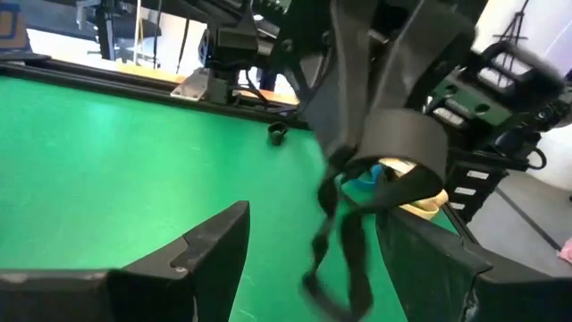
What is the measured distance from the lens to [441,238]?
0.238 feet

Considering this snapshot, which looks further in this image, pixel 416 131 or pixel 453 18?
pixel 453 18

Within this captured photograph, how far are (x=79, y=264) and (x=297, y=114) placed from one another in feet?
1.246

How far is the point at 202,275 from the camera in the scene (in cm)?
6.1

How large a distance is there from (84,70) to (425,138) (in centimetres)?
62.1

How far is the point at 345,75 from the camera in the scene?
0.312 feet

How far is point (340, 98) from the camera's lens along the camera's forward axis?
9.3cm

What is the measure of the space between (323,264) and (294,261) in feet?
0.096

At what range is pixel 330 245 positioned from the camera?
1.023 feet

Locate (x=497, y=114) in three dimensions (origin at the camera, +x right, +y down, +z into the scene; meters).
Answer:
(0.108, -0.025, 0.148)

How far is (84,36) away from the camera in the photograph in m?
2.540

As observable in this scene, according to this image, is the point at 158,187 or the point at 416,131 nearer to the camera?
the point at 416,131

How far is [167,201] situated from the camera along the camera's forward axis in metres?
0.315

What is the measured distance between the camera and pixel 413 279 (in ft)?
0.269

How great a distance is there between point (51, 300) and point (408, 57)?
11.7 centimetres

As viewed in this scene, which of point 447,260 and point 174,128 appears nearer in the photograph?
point 447,260

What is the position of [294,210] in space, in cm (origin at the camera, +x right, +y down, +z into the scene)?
(0.7, 5.6, 34.7)

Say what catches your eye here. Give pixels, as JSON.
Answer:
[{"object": "black band", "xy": [343, 250]}]
